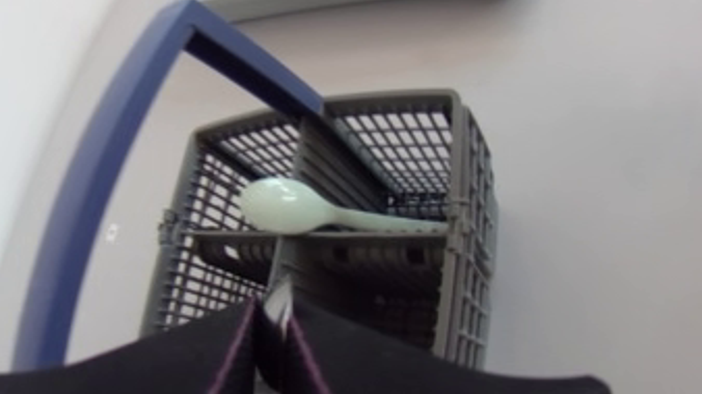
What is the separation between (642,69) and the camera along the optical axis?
267mm

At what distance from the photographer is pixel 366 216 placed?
0.229m

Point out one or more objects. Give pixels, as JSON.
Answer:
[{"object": "thin utensil", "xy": [279, 312]}]

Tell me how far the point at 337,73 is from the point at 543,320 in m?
0.250

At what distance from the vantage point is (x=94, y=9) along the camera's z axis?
2.158ft

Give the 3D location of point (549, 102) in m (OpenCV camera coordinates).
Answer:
(0.134, -0.061, 0.291)

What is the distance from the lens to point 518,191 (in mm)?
281

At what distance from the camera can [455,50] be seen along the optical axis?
0.339 meters

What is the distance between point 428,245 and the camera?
0.188 meters

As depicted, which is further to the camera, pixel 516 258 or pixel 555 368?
pixel 516 258

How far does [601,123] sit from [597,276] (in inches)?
3.81

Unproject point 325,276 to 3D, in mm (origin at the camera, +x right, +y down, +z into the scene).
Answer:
(-12, 38, 224)

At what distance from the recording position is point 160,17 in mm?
140

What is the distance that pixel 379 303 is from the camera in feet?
0.923

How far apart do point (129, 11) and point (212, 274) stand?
566mm

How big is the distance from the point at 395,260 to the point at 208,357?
0.144 meters

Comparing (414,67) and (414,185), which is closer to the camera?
(414,185)

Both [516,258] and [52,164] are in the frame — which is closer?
[516,258]
